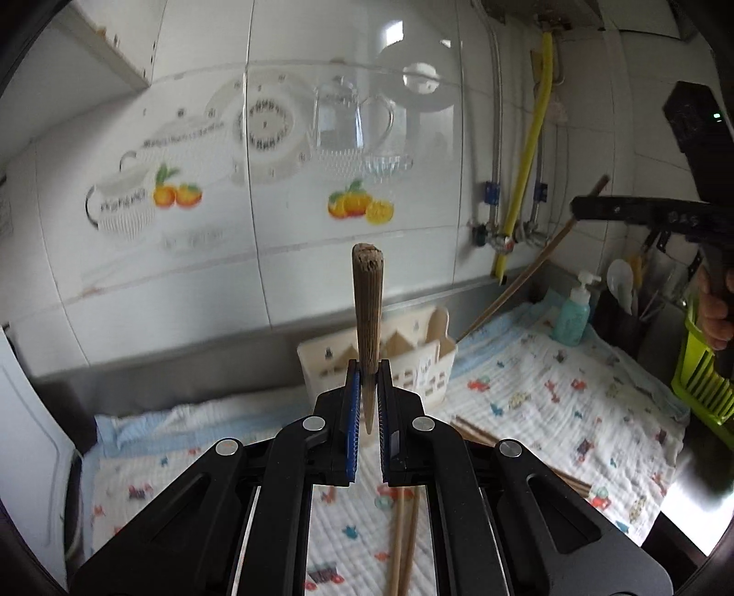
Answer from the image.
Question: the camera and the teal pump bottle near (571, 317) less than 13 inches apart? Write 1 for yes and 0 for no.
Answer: 0

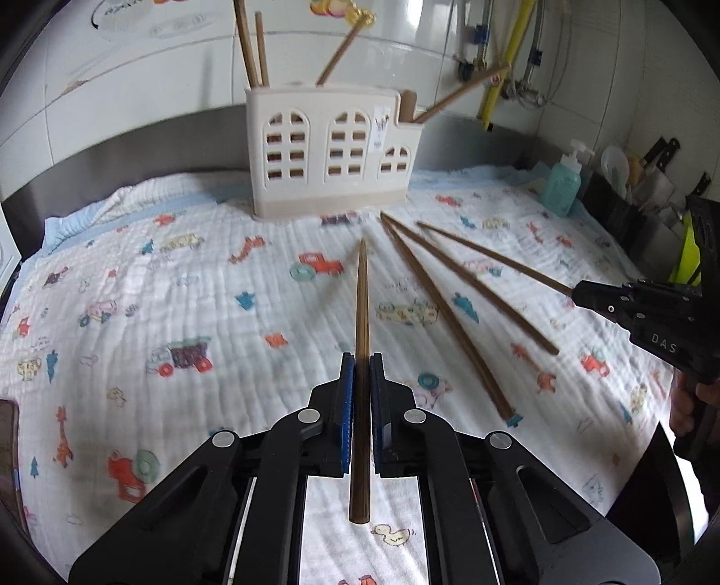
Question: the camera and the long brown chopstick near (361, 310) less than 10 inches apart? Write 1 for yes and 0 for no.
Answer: 1

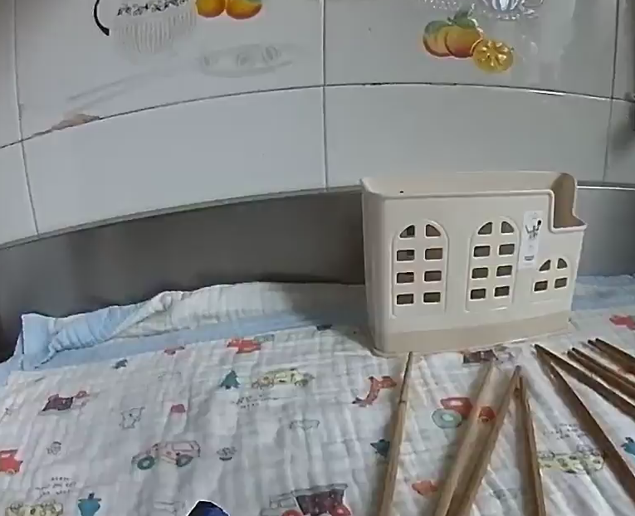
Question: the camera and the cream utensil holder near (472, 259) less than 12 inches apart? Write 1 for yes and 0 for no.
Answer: 0

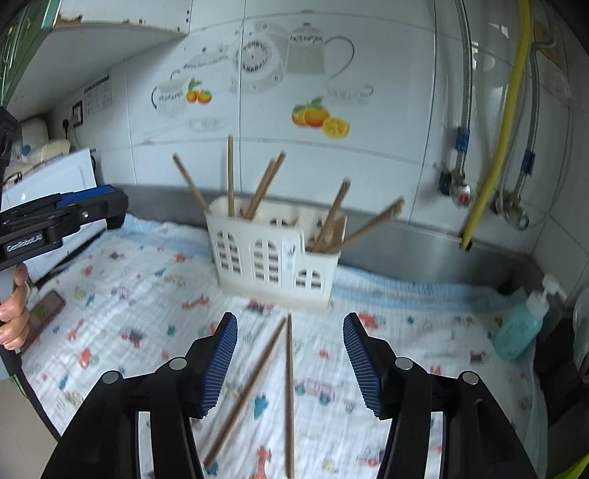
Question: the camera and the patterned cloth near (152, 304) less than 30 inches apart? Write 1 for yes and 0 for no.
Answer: 1

